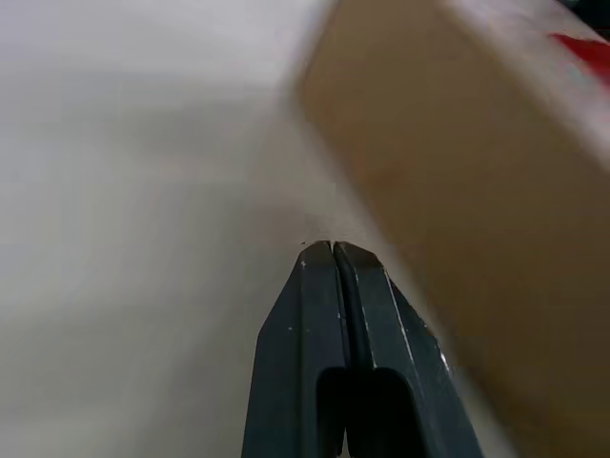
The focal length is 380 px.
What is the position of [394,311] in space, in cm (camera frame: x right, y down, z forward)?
(1.6, 1.4, 6.5)

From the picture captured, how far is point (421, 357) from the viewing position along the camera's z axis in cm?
6.0

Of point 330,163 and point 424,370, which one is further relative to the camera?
point 330,163

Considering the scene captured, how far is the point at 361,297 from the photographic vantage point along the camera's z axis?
0.214ft

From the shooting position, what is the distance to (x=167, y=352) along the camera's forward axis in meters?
0.08

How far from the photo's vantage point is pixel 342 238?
0.365ft

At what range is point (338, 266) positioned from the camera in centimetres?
7.5

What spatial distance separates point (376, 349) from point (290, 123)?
9.2 cm

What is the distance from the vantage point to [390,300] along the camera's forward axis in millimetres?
67

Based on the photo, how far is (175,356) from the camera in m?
0.08

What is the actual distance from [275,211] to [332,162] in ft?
0.10

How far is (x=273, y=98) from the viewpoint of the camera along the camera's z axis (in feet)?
0.44

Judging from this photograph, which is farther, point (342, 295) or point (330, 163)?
point (330, 163)

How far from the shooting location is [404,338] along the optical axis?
61 millimetres

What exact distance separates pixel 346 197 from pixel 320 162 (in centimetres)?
1.5

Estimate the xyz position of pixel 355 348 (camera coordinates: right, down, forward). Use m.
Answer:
(0.008, 0.019, 0.060)

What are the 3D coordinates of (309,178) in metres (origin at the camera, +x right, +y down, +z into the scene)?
(0.002, -0.016, 0.119)

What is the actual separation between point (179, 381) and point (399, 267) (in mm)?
68

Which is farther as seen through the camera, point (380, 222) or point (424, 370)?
point (380, 222)

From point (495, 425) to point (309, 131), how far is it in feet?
0.33
